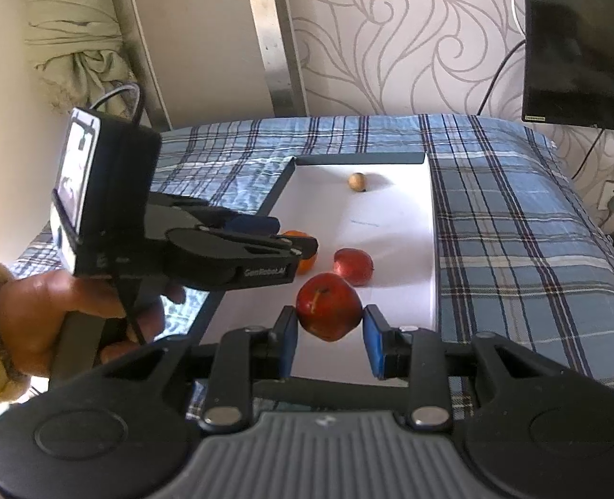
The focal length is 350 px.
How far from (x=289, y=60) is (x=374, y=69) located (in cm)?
17.4

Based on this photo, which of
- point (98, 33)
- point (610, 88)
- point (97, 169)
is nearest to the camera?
point (97, 169)

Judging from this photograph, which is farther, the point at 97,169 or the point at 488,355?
the point at 97,169

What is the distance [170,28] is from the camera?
2.033ft

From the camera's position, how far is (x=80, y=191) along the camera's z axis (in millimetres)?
139

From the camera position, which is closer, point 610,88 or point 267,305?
point 267,305

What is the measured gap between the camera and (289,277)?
219 millimetres

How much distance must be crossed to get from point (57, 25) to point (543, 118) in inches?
39.93

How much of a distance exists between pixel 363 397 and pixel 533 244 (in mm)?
244

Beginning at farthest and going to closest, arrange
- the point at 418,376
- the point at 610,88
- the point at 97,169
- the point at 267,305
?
the point at 610,88
the point at 267,305
the point at 97,169
the point at 418,376

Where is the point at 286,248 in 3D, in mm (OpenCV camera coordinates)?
(-13, -1, 220)

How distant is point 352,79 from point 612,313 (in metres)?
0.64

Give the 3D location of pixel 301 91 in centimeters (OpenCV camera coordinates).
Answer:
(-1.5, -33.4, 70.1)

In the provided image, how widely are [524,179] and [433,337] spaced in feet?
1.31

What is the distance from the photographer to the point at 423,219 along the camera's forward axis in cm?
36.0

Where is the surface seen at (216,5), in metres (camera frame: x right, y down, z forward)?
(-0.191, -0.484, 0.572)

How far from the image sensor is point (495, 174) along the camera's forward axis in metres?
0.41

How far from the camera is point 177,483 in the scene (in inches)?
1.62

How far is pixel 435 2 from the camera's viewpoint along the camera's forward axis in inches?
20.32

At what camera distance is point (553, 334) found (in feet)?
0.73

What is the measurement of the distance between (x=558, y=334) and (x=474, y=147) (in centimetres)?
32.7

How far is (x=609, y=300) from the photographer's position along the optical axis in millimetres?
223

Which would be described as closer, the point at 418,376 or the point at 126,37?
the point at 418,376
